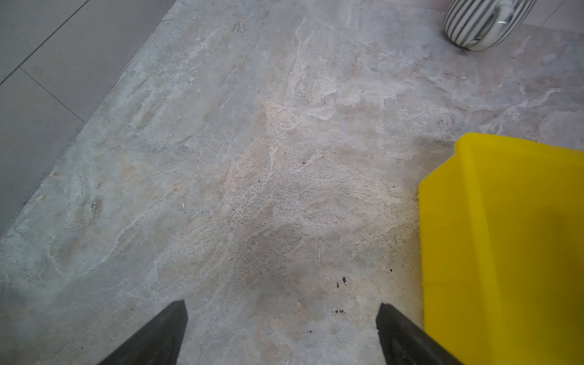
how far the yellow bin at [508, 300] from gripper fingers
Something like 22.9 cm.
